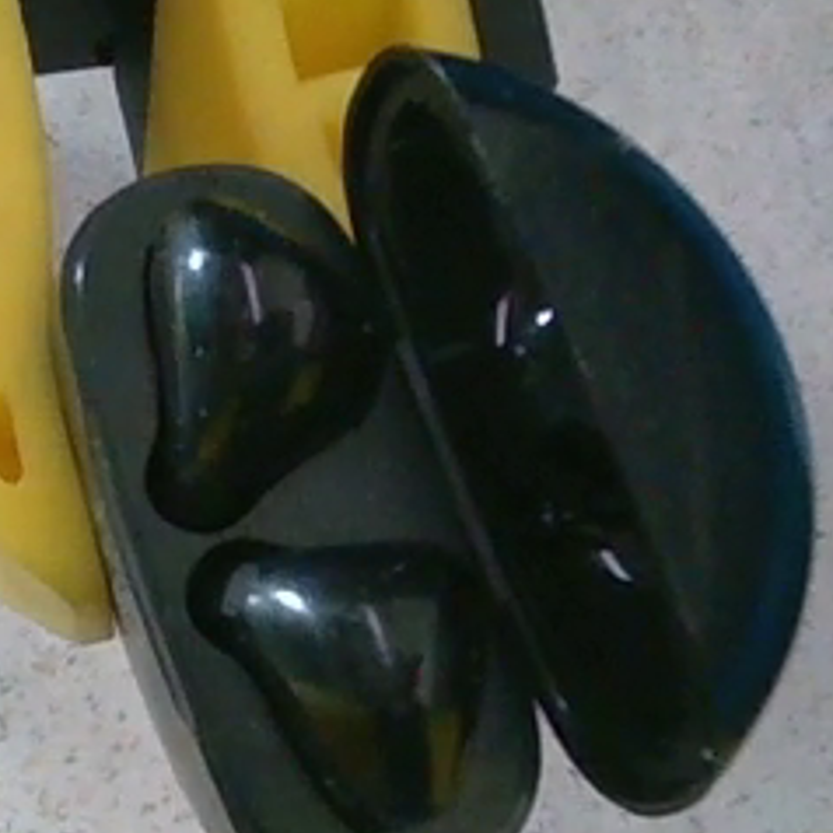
Prompt: In the camera's view, which way would the black earbud at [365, 642] need to slide to line up with the lid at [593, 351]: left or right?
Response: right

Prompt: Which side of the lid needs a block so the black earbud at [365, 642] can't slide sideways into it, right or left, from the camera's view?
Response: left

